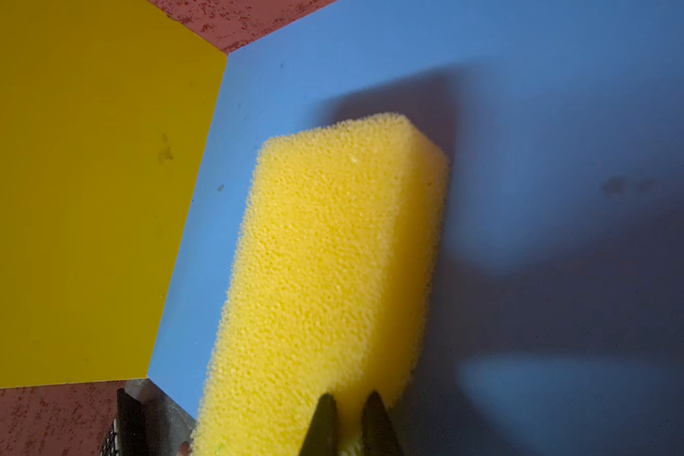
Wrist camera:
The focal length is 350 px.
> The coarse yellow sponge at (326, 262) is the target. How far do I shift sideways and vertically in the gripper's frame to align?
0.4 cm left and 3.0 cm up.
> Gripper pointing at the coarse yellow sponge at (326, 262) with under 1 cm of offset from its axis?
No.
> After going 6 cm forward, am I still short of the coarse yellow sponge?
No.
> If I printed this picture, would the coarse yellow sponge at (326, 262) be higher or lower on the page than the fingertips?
Higher.
